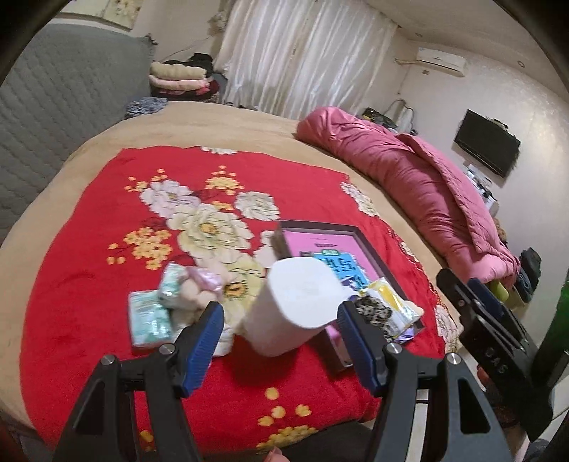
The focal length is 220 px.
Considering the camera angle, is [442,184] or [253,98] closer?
[442,184]

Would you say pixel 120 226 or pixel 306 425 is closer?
pixel 306 425

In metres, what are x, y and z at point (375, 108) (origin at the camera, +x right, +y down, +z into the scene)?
(1.523, -2.281, 2.786)

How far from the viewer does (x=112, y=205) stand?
360 mm

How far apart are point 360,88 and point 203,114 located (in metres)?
2.68

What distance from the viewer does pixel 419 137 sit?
2.30 metres

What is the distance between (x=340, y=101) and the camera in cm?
261.2

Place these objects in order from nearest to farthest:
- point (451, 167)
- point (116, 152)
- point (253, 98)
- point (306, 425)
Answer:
point (306, 425) < point (116, 152) < point (451, 167) < point (253, 98)

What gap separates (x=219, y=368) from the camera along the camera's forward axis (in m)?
0.24

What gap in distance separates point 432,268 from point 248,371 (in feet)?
2.10

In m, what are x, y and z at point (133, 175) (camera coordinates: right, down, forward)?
(-0.394, -0.193, 0.454)

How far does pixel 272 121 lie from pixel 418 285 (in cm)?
143.3

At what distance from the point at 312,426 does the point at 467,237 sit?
74.4 centimetres

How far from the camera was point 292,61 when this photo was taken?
2.02 meters

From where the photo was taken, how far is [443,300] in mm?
484

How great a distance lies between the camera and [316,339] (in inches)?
12.16

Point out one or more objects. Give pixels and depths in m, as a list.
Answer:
- white paper roll (294, 305): 0.210 m

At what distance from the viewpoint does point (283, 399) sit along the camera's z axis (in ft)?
0.76
